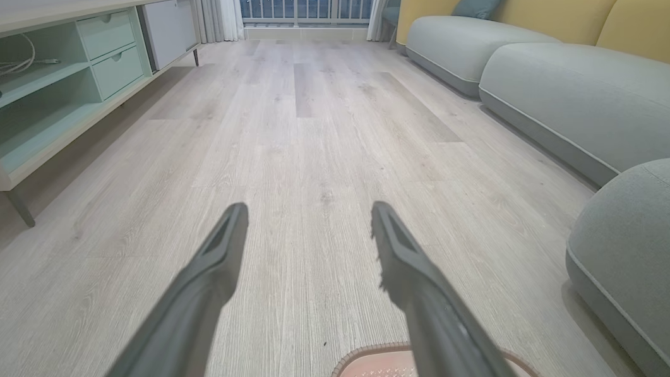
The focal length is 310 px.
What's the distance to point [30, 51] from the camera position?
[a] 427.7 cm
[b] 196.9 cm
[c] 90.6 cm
[c]
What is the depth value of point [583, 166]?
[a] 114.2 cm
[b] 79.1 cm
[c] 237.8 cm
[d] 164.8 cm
[a]
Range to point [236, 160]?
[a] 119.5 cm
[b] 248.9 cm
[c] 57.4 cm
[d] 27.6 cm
[a]
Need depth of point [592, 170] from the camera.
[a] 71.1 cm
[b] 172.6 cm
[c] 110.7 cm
[c]
